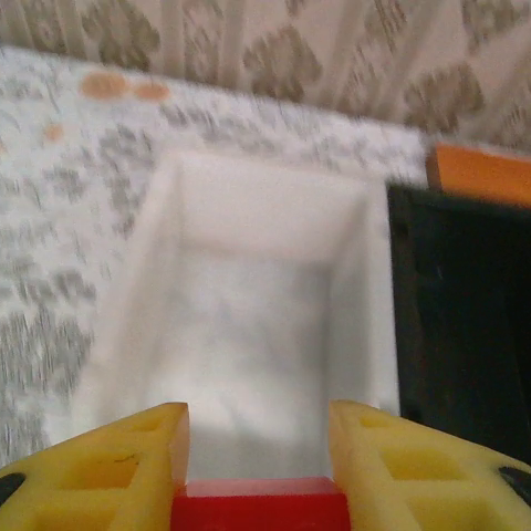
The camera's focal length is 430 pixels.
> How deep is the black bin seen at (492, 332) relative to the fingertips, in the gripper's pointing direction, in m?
0.159 meters
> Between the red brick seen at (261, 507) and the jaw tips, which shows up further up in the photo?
The jaw tips
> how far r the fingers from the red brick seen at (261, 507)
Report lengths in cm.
2.2 centimeters
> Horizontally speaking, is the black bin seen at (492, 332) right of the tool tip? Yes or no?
Yes
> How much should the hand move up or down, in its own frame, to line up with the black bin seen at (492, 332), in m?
Down: 0.086 meters
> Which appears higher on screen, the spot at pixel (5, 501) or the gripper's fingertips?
The gripper's fingertips
